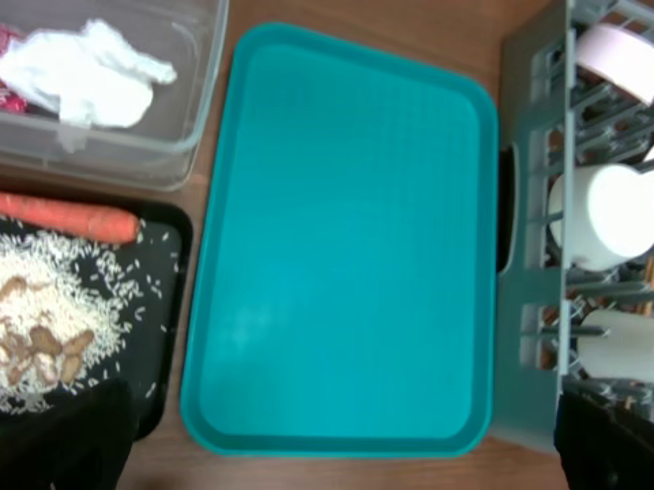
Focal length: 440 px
Query: Forward distance along the gripper's axis, fingertips to the small white cup at x=650, y=351, in inches? Format: JSON
Result: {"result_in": 9.9}
Query: Which way to the small white cup at x=650, y=351 from the tool tip, left or right? Format: JSON
Result: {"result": "right"}
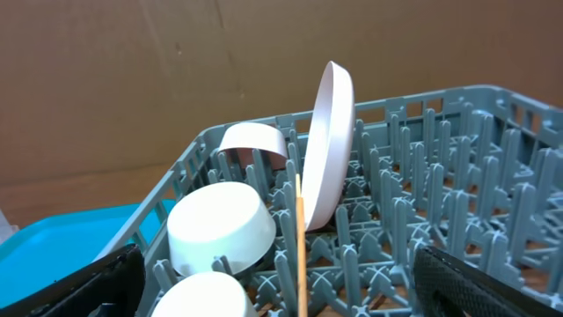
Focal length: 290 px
Query: Forward distance along the gripper's axis, fingertips to the white plate at x=331, y=132, in inches? Format: JSON
Result: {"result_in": 5.6}
Query: Which way to the chopstick at x=302, y=258 from the tool tip, left or right? Format: JSON
Result: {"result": "right"}
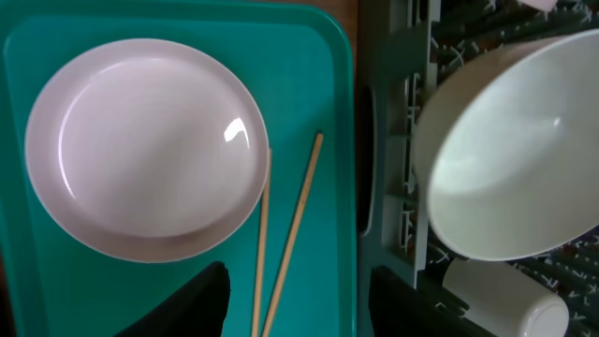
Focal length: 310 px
Query: Forward distance along the gripper's axis, fingertips to the white plate at x=146, y=144, in inches? Format: JSON
Result: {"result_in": 6.9}
Query: Which way to the teal plastic tray at x=84, y=293 from the tool tip, left or right? Format: JSON
Result: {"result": "left"}
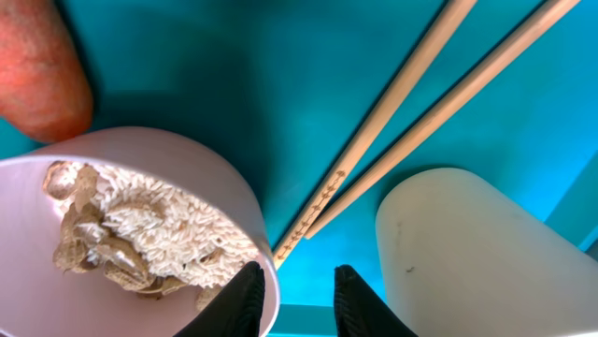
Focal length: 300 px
Query: Forward distance along the gripper's axis, fingertips to the white bowl at x=57, y=303, in inches? Format: JSON
Result: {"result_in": 1.0}
Query: Which way to the white bowl at x=57, y=303 from the tool tip, left or right? Format: JSON
Result: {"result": "left"}
